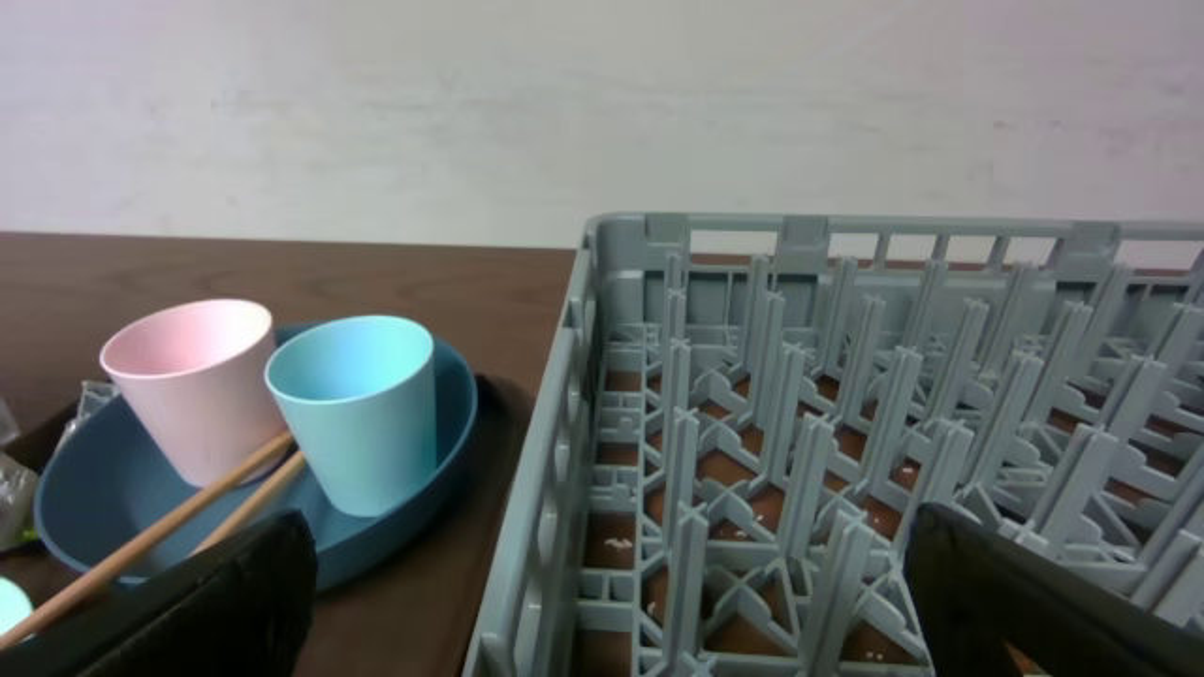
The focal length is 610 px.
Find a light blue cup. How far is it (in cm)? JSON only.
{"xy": [348, 375], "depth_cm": 31.6}
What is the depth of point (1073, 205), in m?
0.55
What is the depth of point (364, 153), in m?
0.59
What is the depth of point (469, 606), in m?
0.27
